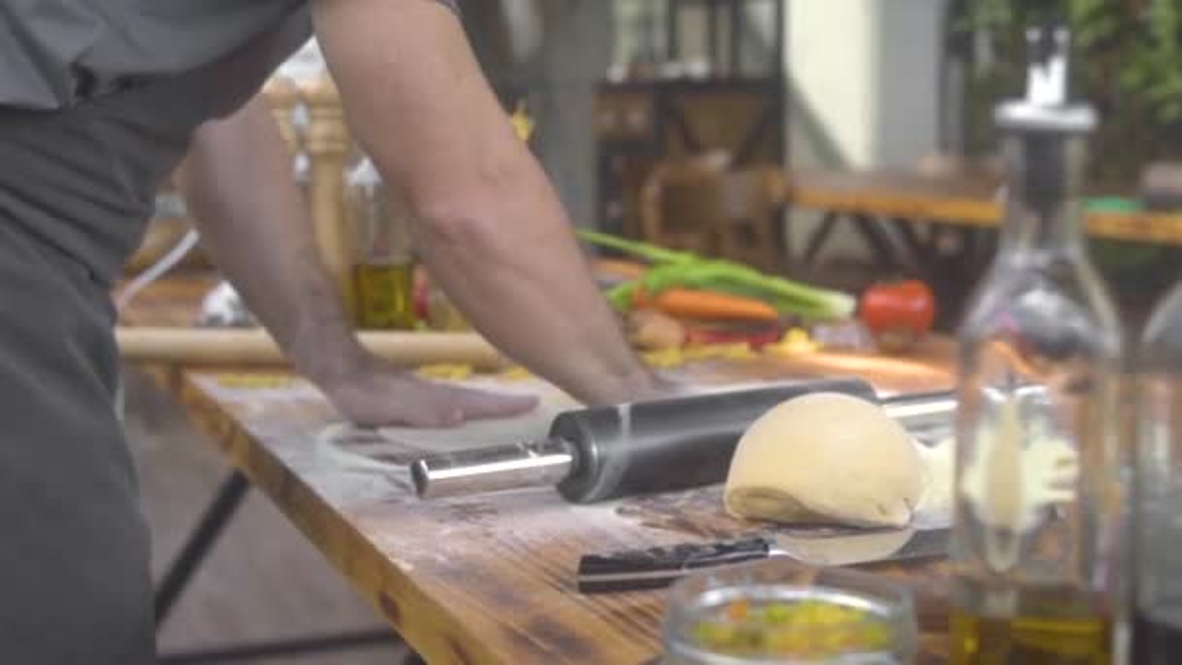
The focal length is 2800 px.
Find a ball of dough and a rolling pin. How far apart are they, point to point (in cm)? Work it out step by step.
Ball of dough: pixel (825, 465), depth: about 191.1 cm
Rolling pin: pixel (644, 442), depth: about 203.7 cm
Gap across the image: about 12.2 cm
Depth gap = 203.7 - 191.1 = 12.6 cm
Straight-line distance = sqrt(gap across the image^2 + depth gap^2) = sqrt(12.2^2 + 12.6^2) = 17.5 cm
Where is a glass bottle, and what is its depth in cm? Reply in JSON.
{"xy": [380, 251], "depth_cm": 280.0}
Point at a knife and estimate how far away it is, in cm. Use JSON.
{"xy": [753, 549], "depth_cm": 186.6}
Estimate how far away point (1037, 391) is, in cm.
158.2
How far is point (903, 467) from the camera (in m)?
1.926
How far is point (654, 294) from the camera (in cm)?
292.7
